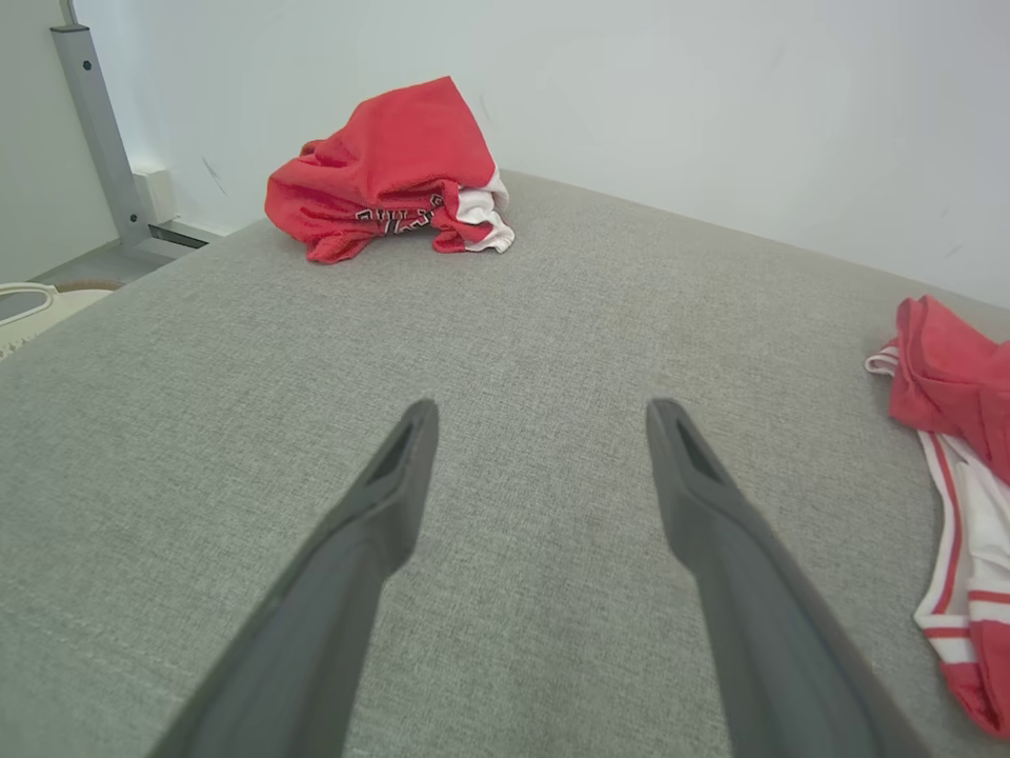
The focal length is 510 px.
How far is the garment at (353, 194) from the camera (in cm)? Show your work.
Physical size ≈ 14.8 cm
Edges: (269, 216), (492, 160)
Size in the image = √((492 − 269)² + (216 − 160)²) = 230 px
Distance = focal length × physical size / size in the image = 510 × 14.8 / 230 = 32.8 cm
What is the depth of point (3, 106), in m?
0.59
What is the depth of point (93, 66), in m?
0.66
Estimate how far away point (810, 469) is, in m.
0.23
